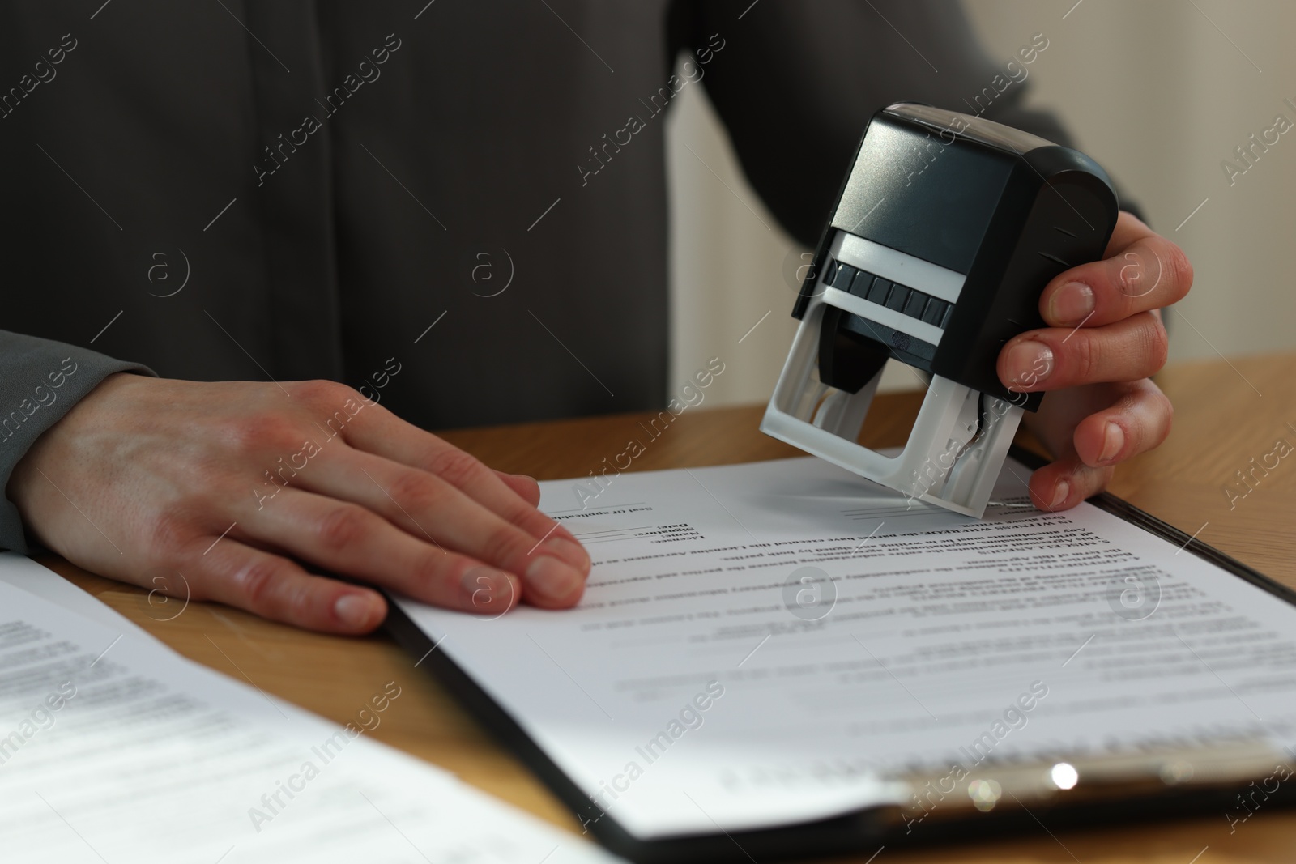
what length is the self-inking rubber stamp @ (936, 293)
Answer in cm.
9.0
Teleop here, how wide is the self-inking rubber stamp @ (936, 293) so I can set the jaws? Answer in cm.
5.5
